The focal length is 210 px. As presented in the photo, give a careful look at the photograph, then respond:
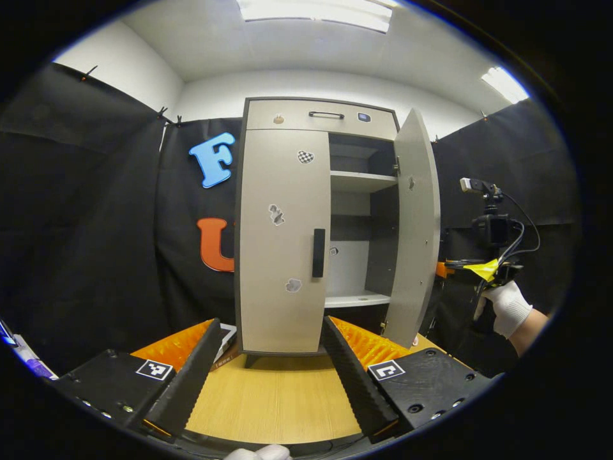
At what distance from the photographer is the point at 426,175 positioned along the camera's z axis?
42.0cm

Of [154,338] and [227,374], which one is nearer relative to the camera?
[227,374]

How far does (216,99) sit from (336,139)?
1406mm

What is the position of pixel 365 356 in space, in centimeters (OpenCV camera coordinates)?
(3.7, 8.1, 9.2)

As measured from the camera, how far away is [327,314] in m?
0.66

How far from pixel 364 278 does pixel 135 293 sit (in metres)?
1.09

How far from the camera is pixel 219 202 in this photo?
963 mm

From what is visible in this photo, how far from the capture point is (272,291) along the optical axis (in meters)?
0.56

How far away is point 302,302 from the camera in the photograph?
0.57 m

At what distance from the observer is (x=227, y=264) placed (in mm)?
964

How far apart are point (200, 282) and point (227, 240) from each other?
0.30 metres

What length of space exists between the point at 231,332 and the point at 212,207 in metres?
0.69

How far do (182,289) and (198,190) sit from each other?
0.62 meters

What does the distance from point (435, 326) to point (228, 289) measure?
1484mm

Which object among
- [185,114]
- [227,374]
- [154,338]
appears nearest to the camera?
[227,374]

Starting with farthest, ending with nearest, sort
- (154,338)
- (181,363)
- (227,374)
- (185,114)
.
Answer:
(185,114) > (154,338) > (227,374) > (181,363)

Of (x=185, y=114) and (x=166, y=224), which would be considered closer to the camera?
(x=166, y=224)

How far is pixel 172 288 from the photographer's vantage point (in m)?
0.90

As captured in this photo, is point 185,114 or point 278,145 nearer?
point 278,145

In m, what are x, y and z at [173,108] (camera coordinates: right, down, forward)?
(-1.120, -1.258, 1.216)

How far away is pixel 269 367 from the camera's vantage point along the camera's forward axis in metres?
0.63

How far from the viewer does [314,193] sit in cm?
57.1

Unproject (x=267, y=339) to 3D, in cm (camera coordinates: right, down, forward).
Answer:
(-11.3, 40.4, 56.6)
